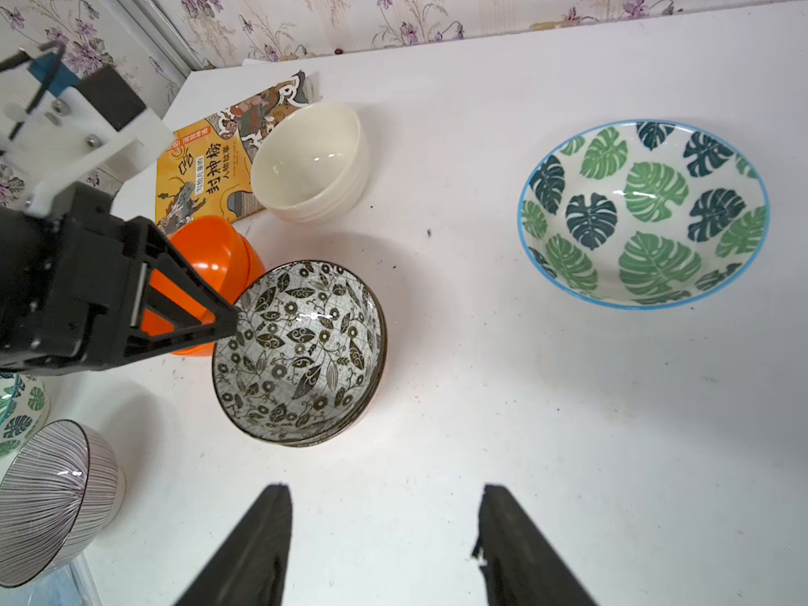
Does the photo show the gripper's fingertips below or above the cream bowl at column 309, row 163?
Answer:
below
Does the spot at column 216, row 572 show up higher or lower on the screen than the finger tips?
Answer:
lower
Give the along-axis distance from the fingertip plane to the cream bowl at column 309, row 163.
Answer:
0.346 m
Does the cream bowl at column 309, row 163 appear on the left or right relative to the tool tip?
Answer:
left
